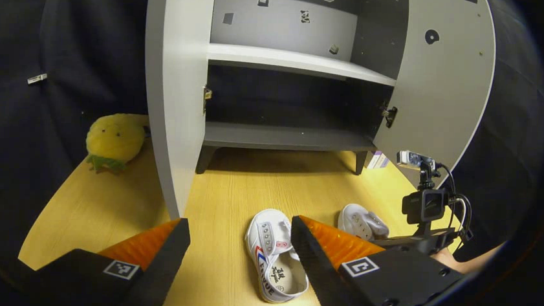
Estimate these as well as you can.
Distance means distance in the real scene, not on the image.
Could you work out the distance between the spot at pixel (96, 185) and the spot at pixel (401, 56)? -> About 83.2 cm.
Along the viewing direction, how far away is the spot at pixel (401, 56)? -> About 38.7 cm.
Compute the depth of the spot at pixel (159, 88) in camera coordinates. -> About 12.8 cm.
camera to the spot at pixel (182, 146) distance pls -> About 22.1 cm.
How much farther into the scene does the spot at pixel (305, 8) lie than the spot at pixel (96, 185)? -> About 11.4 cm.
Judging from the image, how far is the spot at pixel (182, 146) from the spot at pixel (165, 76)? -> About 11.2 cm.
